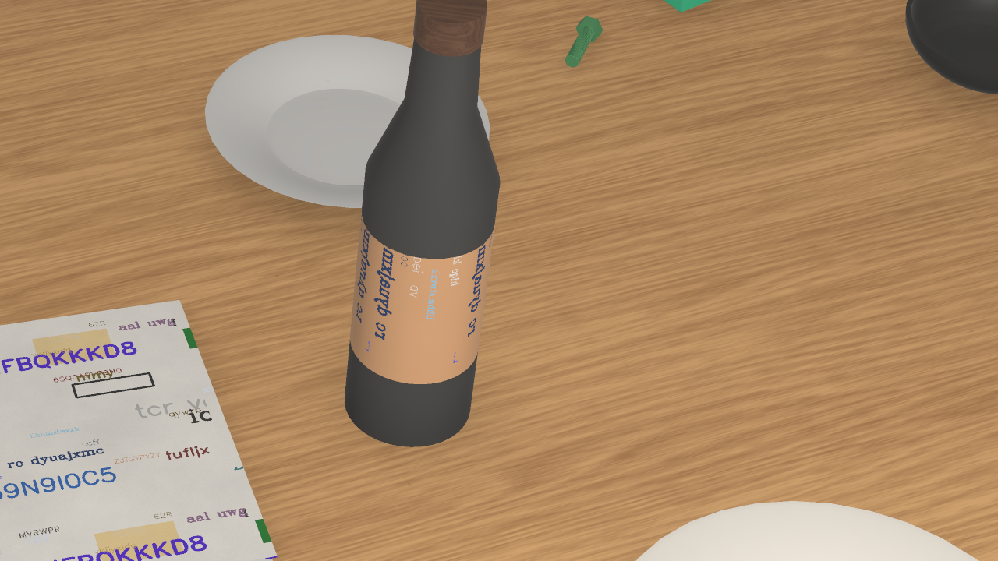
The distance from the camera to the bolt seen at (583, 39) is 1.54 metres.
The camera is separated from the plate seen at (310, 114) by 1.48 metres.
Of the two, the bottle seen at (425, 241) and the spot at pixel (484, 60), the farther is the spot at pixel (484, 60).
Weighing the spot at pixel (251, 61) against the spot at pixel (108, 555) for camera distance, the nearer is the spot at pixel (108, 555).
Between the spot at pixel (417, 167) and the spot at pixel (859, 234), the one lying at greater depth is the spot at pixel (859, 234).
